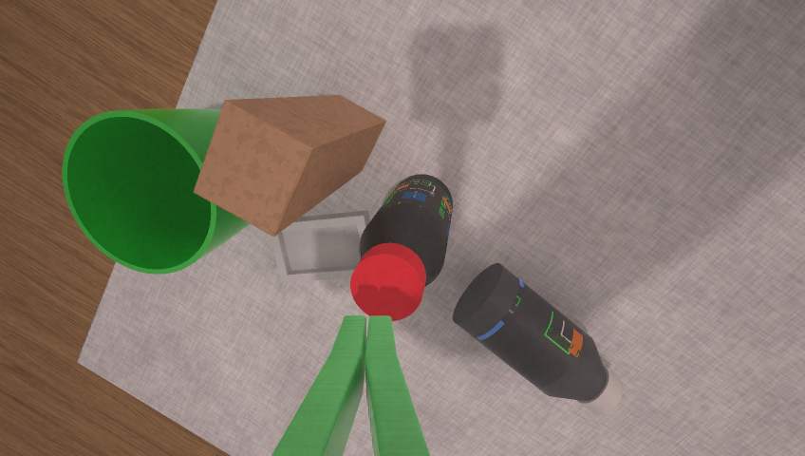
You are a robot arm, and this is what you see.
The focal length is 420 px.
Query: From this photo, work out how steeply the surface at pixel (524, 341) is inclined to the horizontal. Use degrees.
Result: 8
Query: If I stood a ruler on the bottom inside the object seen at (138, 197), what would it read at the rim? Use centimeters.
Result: 11.3
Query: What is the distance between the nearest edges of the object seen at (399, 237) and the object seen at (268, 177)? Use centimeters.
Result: 2.6
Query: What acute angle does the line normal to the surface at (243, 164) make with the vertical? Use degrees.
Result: 0
